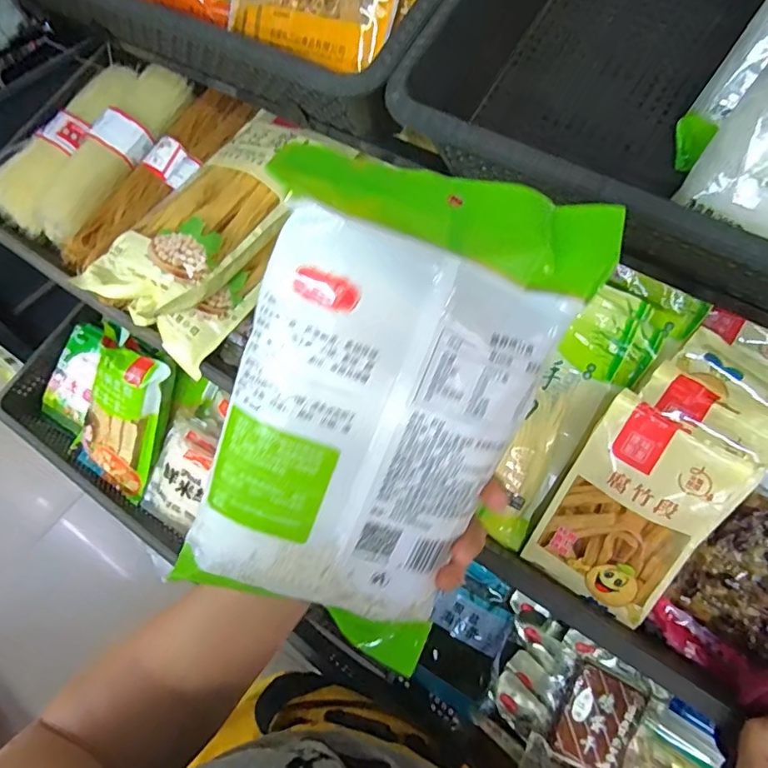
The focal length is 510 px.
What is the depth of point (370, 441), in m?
0.227
